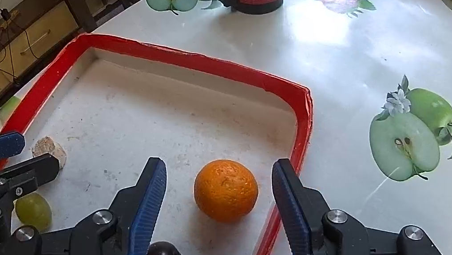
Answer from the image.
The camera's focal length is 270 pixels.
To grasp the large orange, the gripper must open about 1.3 in.
